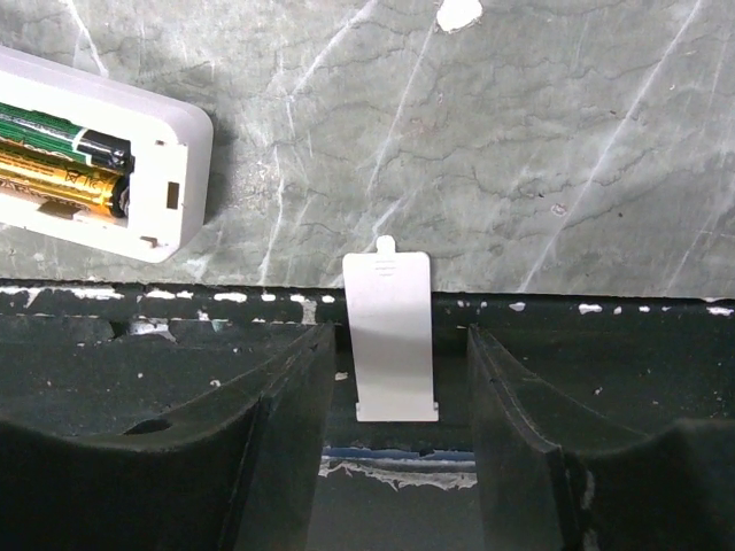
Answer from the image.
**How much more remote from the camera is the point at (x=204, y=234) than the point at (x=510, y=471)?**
6.5 cm

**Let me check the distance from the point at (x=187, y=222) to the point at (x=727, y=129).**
13.3 cm

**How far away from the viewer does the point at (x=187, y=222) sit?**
12.6 cm

